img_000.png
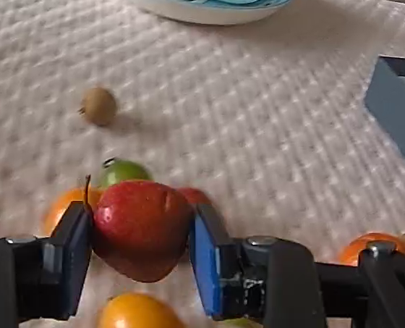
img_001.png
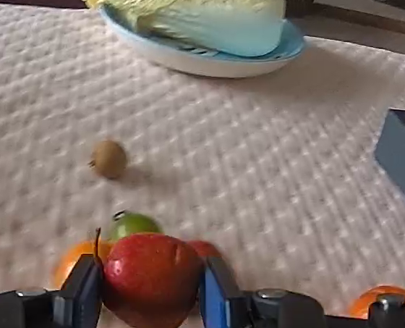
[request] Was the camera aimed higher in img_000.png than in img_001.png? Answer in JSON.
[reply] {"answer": "no"}
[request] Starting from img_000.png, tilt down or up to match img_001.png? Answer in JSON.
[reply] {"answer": "up"}
